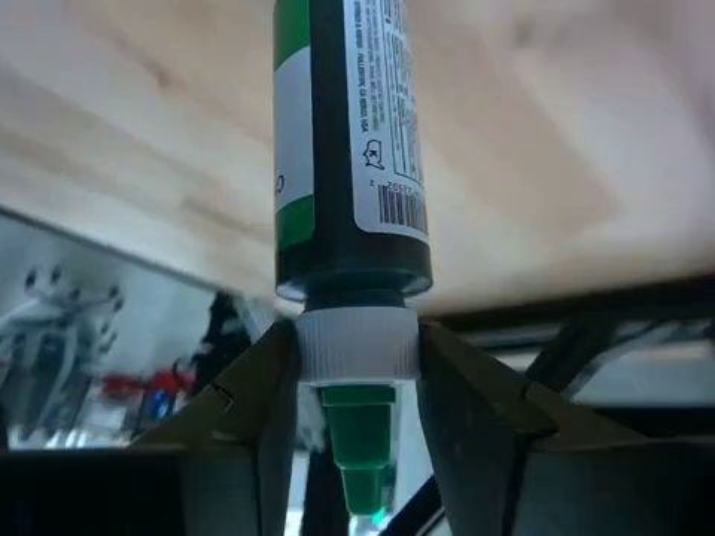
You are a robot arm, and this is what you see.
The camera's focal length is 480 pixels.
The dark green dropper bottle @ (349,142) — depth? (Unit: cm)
9.7
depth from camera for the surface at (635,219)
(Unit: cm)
22.8
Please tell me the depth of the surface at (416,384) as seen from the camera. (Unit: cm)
10.9
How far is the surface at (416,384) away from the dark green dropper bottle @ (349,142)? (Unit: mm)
54
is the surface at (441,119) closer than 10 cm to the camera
No.
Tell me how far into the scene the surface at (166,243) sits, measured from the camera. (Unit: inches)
12.0
